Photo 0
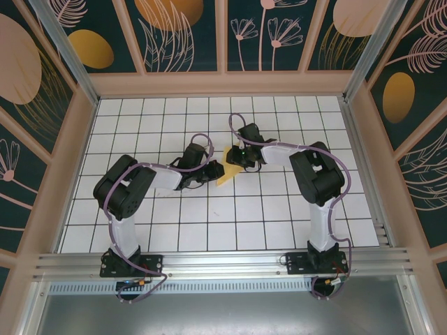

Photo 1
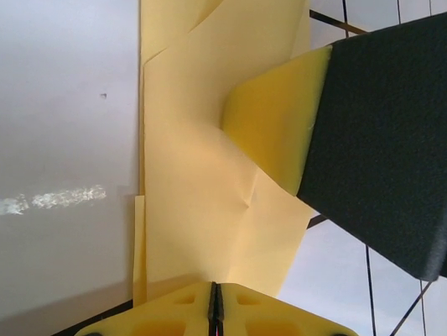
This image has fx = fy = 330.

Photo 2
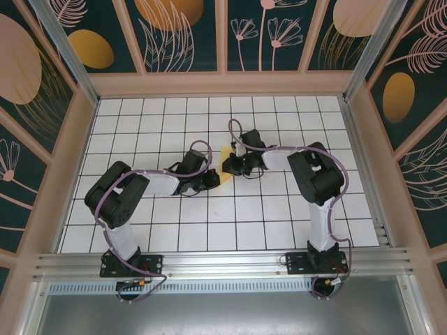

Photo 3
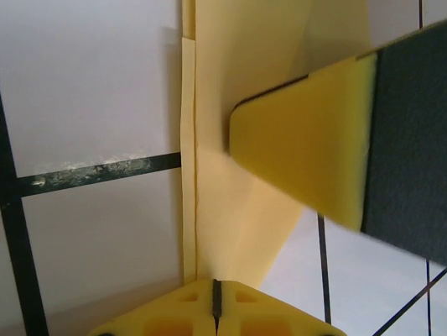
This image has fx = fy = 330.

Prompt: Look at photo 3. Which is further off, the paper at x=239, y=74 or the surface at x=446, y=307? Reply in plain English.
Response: The surface at x=446, y=307.

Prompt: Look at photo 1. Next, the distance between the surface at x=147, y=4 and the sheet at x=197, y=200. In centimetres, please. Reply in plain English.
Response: Close to 6.1 cm.

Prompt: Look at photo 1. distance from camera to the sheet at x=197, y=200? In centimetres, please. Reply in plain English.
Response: Looks like 10.7 cm.

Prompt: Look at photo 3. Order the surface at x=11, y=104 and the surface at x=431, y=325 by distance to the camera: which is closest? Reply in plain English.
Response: It looks like the surface at x=11, y=104 is nearer.

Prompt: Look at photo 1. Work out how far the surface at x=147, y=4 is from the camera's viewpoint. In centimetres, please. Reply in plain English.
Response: The camera is 9.7 cm from the surface at x=147, y=4.

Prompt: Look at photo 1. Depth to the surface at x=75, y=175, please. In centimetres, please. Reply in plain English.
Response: Approximately 8.0 cm.

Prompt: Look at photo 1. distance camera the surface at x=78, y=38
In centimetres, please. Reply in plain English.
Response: Looks like 8.2 cm.

